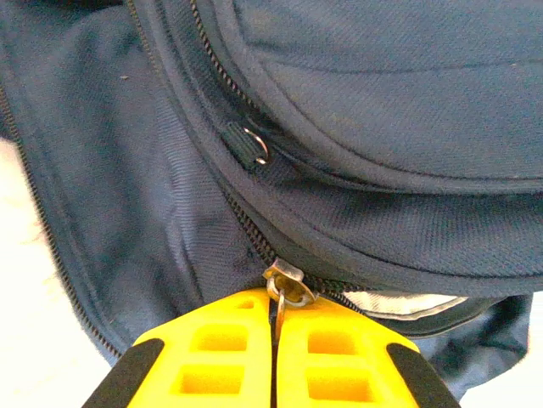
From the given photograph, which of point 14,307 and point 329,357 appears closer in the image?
point 329,357

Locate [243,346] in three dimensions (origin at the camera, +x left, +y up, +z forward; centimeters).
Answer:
(0.6, -3.0, 7.0)

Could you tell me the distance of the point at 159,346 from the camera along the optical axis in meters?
0.062

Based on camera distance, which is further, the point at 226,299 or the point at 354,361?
the point at 226,299

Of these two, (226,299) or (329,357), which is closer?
(329,357)

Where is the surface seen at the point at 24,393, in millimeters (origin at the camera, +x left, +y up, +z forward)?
(120, -93, 161)

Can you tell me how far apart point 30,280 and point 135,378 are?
15.5 cm

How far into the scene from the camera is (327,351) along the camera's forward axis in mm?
71

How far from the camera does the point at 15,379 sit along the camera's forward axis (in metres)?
0.160

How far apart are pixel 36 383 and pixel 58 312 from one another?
0.112ft

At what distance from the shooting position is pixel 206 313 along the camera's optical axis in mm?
75

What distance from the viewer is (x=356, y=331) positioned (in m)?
0.068

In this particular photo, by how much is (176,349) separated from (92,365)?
0.152 m

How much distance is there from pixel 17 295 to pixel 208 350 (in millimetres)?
149

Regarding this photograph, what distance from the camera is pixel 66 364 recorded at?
6.74 inches

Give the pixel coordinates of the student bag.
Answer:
(382, 127)

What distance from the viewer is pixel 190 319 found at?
7.2 centimetres

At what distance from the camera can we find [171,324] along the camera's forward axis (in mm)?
70
